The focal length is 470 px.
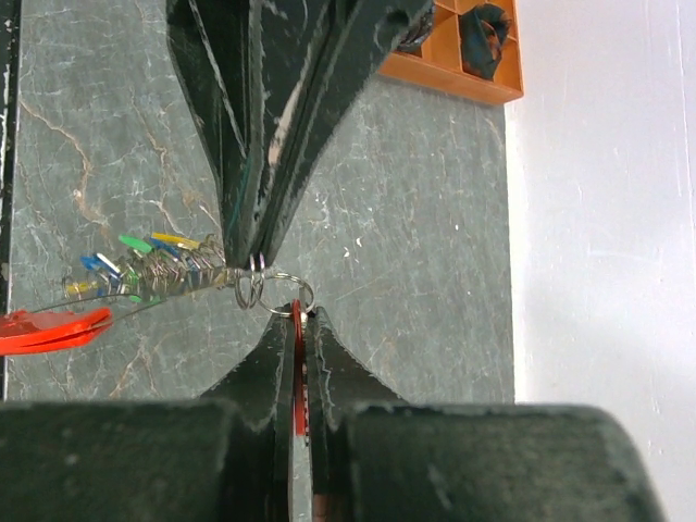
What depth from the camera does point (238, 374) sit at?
0.090 m

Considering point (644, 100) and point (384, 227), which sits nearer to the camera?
point (384, 227)

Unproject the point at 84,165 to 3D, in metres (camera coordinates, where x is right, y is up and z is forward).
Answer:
(-0.208, 0.075, 0.353)

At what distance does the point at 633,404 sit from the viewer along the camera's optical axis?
2.275ft

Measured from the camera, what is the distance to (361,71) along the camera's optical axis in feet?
0.382

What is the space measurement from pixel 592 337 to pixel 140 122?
684 millimetres

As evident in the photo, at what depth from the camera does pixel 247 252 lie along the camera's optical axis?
0.139m

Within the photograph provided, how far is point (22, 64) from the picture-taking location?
32.7 centimetres

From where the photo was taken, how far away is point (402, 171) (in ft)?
2.042

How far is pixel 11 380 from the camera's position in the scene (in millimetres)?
310

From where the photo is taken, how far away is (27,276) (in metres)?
0.321

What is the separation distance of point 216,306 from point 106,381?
0.369ft

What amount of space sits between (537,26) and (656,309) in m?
0.485

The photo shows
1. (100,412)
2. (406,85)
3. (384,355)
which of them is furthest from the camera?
(406,85)

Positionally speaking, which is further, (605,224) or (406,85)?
(605,224)

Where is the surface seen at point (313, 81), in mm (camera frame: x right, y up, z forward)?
(-9, 44, 115)

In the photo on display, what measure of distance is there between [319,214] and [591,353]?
0.490 meters

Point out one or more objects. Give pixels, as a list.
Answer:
- keys (137, 266)
